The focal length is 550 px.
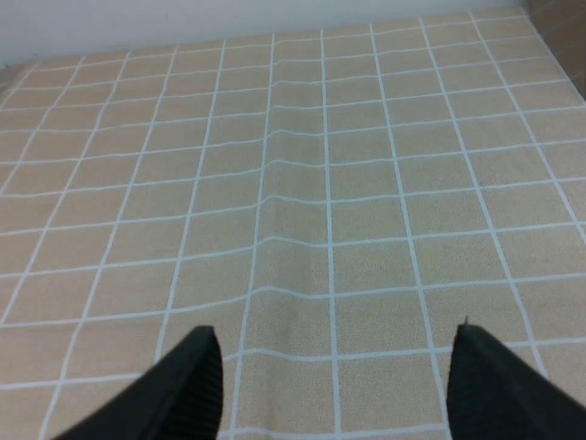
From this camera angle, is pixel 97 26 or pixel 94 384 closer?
pixel 94 384

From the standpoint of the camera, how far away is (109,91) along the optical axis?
512 mm

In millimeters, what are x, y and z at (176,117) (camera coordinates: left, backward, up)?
(97, -465, 85)

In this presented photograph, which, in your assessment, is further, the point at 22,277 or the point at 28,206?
the point at 28,206

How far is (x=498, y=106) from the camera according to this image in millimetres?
414

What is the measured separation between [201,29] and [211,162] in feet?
0.715

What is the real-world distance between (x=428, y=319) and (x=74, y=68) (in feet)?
1.446

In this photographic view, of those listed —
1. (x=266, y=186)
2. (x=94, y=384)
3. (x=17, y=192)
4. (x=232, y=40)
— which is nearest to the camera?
(x=94, y=384)

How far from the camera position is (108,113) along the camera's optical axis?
1.584 feet

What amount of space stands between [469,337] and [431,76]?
1.278 ft

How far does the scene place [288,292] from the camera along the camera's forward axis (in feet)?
1.011

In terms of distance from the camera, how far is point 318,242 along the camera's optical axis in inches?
13.20

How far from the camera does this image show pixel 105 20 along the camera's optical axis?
0.565 meters

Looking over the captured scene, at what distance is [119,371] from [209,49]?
35.8cm

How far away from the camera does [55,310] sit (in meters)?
0.326

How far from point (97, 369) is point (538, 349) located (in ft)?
0.729

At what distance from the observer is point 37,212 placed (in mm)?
394

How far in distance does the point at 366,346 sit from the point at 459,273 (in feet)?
0.228

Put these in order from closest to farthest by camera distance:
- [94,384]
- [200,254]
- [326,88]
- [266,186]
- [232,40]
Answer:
[94,384] < [200,254] < [266,186] < [326,88] < [232,40]

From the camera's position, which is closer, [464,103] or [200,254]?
[200,254]

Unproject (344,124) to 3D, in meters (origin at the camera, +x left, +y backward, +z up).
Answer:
(-0.040, -0.424, 0.073)

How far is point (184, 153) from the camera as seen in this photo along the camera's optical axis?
425 millimetres

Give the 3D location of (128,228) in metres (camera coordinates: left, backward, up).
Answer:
(0.108, -0.370, -0.006)
